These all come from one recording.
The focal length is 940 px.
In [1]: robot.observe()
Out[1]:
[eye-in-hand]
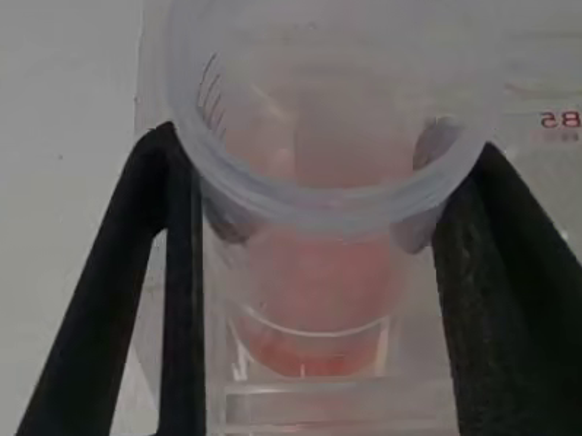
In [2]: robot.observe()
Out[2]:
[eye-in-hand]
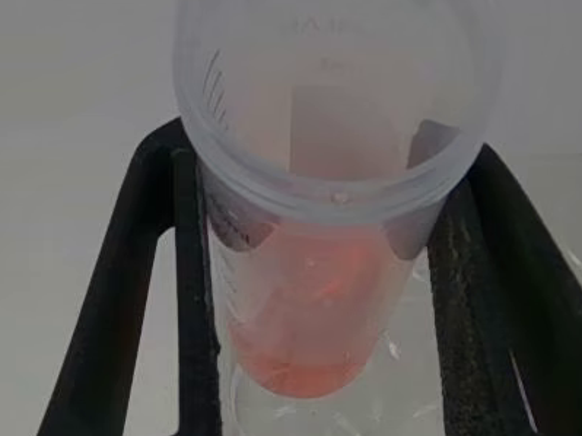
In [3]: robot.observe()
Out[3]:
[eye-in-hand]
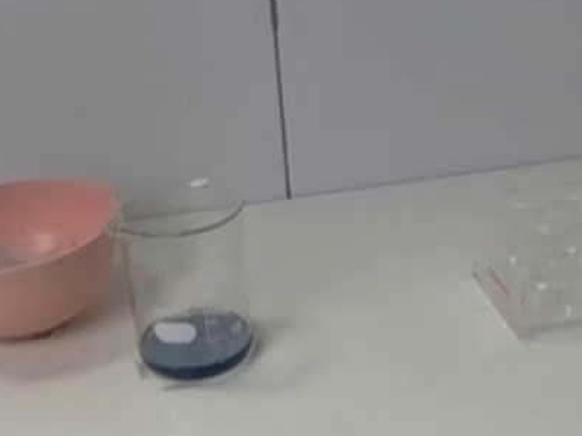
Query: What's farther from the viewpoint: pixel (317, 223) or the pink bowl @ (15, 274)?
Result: Pixel (317, 223) is the more distant one.
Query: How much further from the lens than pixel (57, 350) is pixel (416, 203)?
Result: Estimated 14.0 cm.
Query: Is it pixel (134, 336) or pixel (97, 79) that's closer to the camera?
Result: Pixel (134, 336) is closest.
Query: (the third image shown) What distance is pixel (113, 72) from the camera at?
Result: 73.4 cm from the camera.
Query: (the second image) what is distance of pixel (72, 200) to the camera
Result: Approximately 30.9 cm.
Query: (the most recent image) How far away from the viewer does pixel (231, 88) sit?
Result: Close to 76.0 cm.
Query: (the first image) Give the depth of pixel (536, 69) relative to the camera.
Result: It's 23.5 cm away.
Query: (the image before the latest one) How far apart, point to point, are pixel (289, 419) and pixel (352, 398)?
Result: I get 1.8 cm.
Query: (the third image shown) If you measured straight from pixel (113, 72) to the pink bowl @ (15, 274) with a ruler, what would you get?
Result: Best guess: 22.1 cm.
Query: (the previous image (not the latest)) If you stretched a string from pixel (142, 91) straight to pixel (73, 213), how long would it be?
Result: About 5.7 cm apart.
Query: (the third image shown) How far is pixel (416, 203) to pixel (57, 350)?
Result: I get 30.2 cm.
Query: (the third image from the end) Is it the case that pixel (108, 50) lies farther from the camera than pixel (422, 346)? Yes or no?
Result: yes
